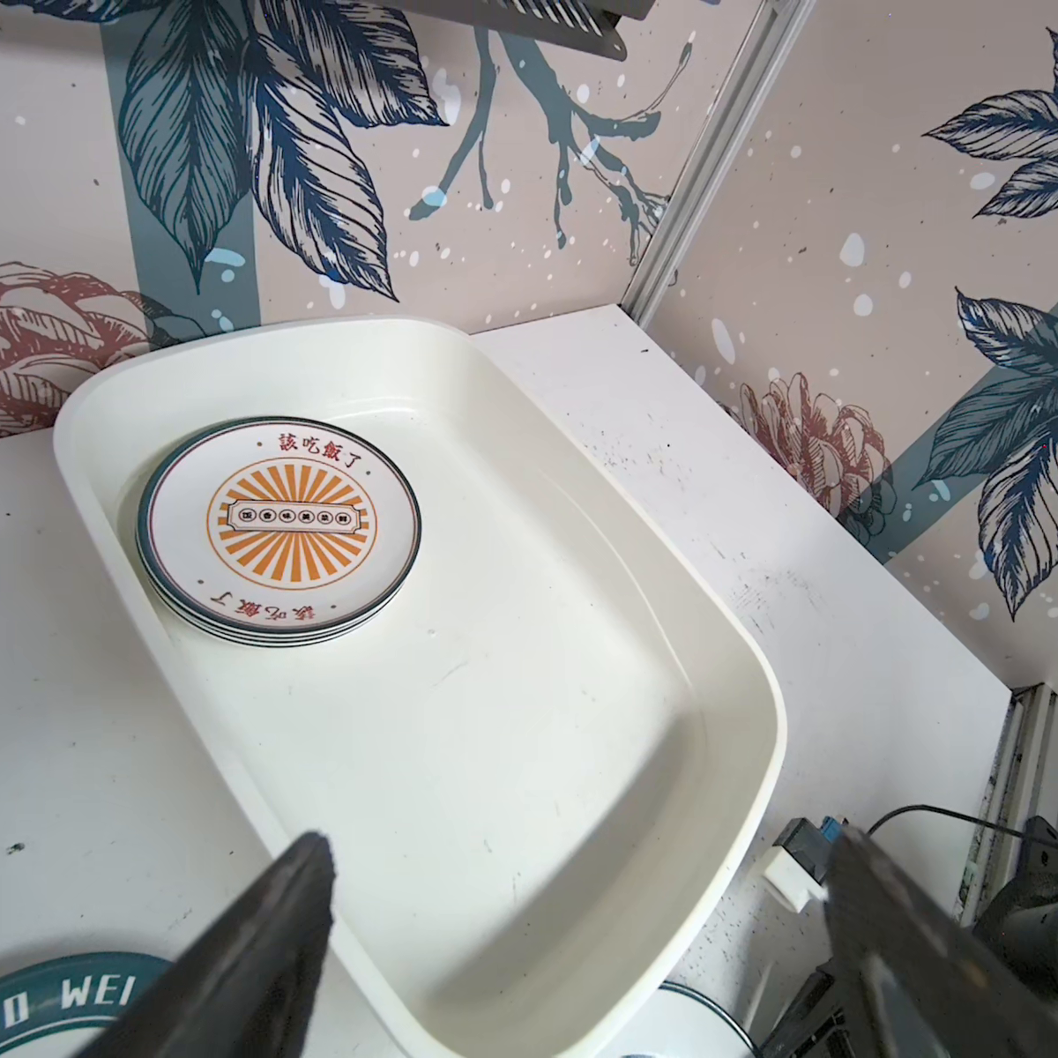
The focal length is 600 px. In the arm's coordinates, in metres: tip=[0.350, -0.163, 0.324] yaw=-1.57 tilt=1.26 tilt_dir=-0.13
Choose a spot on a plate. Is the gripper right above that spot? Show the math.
Plate: at (278, 523)
Going straight down, the gripper lands at: (377, 1029)
Error right in the image ≈ -0.122 m
Error up in the image ≈ 0.272 m
Image right, in the arm's axes = (cos(yaw), sin(yaw)) = (cos(-1.57), sin(-1.57)) = (0.001, -1.000)
Image up, in the arm's axes = (-sin(yaw), cos(yaw)) = (1.000, 0.001)
Move = error right * image right + error up * image up = -0.122 * (0.001, -1.000) + 0.272 * (1.000, 0.001) = (0.272, 0.122) m
New position = tip + move = (0.350, -0.163) + (0.272, 0.122) = (0.622, -0.041) m
Length of the move = sqrt(0.272^2 + 0.122^2) = 0.298 m
Lined up (within 0.02 m)? 0.298 >= 0.02, so no
